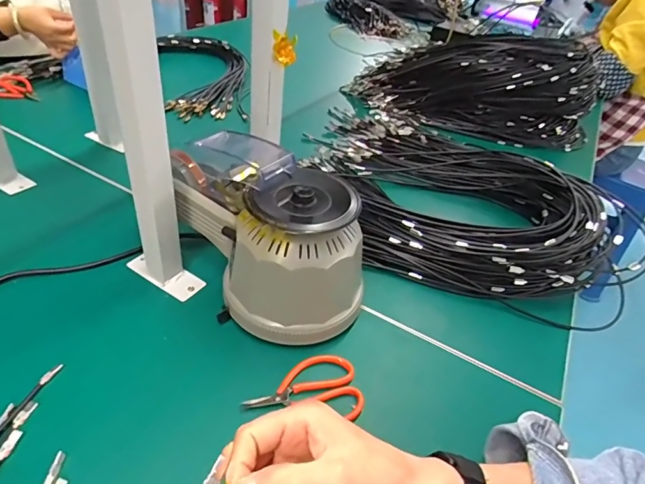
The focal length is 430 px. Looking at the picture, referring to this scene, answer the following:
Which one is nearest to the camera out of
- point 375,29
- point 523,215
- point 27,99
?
point 523,215

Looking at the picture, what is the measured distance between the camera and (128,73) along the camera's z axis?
1.175ft

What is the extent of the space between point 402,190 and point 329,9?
4.503ft

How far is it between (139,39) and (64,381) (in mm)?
319

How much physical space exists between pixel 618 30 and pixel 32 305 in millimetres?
1551

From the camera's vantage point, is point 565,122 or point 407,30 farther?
point 407,30

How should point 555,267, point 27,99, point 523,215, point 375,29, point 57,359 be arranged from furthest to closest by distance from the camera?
point 375,29 → point 27,99 → point 523,215 → point 555,267 → point 57,359

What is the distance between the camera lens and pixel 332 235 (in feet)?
1.390

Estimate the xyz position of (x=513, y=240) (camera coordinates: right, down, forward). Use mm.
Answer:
(258, -2, 580)

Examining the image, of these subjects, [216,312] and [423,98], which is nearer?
[216,312]

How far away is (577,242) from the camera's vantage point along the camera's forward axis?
0.558 meters

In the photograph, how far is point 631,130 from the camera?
1.429 m

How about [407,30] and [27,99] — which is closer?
[27,99]

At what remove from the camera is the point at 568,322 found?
0.548 meters

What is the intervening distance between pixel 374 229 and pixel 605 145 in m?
1.256

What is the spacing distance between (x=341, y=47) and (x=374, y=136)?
30.83 inches

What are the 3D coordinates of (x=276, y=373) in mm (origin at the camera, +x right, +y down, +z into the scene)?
(-48, 138, 447)

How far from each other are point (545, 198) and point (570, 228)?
12.3 cm

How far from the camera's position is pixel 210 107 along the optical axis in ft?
3.039

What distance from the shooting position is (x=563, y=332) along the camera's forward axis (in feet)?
1.743

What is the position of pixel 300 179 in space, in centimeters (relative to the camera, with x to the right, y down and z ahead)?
(-2.4, -6.8, 46.9)

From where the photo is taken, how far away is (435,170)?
2.667 ft

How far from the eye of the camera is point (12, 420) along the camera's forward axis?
1.227ft
